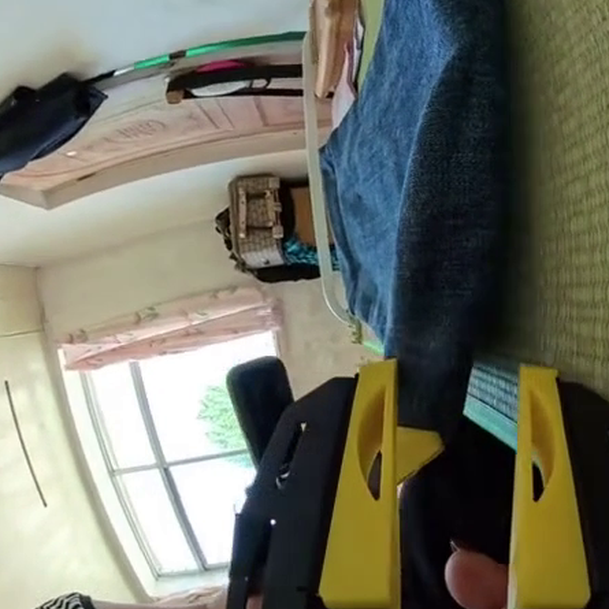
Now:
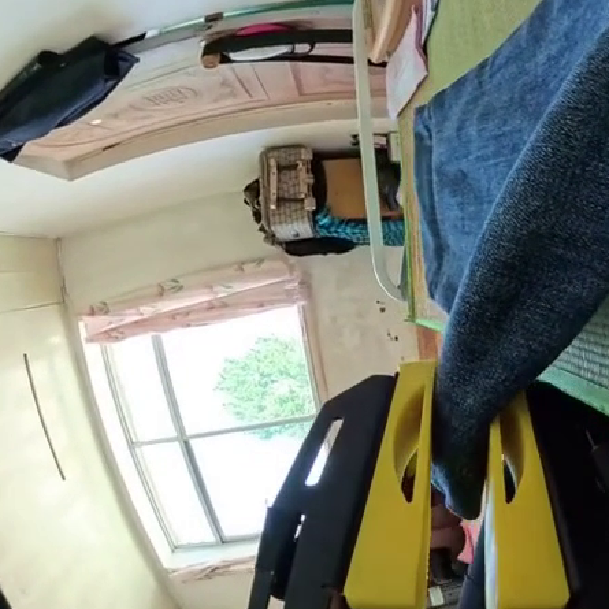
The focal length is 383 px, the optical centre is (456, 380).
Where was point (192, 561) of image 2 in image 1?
[175, 589]
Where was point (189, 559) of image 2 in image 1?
[173, 587]
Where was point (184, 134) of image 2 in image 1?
[155, 166]
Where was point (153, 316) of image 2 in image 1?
[131, 344]
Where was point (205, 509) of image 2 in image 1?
[187, 536]
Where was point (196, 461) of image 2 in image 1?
[176, 488]
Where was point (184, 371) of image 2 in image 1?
[162, 398]
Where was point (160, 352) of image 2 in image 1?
[138, 379]
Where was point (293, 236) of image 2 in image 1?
[263, 263]
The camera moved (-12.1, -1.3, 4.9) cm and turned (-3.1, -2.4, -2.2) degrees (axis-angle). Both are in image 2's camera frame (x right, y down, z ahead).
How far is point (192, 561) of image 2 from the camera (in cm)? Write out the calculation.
Match in image 1: (175, 589)
Lens distortion: too large to triangulate
Depth: about 420.1 cm
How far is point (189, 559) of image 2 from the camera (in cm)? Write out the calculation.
Match in image 1: (173, 587)
Lens distortion: too large to triangulate
Depth: about 423.7 cm
